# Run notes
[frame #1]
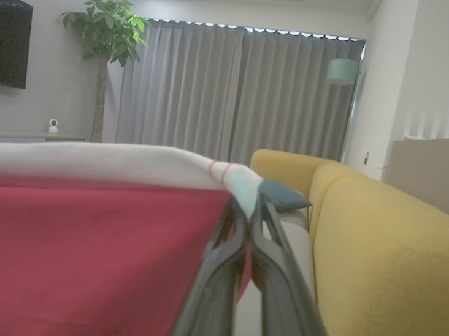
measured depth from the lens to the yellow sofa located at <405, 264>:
0.5 m
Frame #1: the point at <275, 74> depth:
3.7 m
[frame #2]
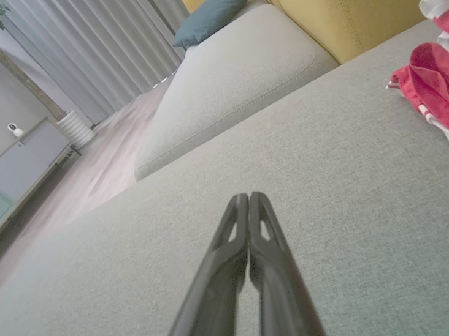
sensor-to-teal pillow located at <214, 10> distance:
1.6 m
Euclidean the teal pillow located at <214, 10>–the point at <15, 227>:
2.3 m
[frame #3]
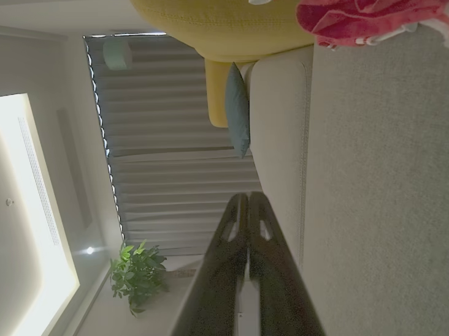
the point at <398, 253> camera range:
0.2 m
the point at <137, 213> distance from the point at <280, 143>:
3.9 m
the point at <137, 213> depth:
4.3 m
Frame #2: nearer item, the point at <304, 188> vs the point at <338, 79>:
the point at <304, 188>
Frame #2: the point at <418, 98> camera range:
0.2 m
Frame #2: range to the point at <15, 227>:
2.5 m
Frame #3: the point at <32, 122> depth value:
2.9 m
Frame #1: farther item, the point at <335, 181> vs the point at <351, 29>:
the point at <351, 29>
